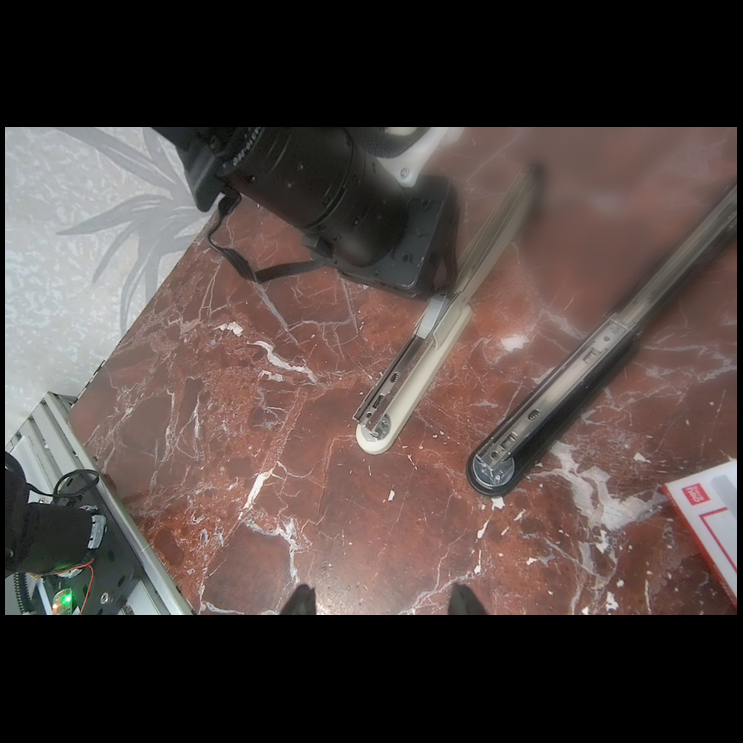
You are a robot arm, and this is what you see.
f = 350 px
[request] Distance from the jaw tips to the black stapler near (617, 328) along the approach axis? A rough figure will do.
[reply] 17cm
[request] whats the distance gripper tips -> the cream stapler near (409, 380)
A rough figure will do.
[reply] 22cm
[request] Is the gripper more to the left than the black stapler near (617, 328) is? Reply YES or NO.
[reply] YES
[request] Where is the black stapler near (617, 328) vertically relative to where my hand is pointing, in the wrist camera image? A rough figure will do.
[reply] up 2cm
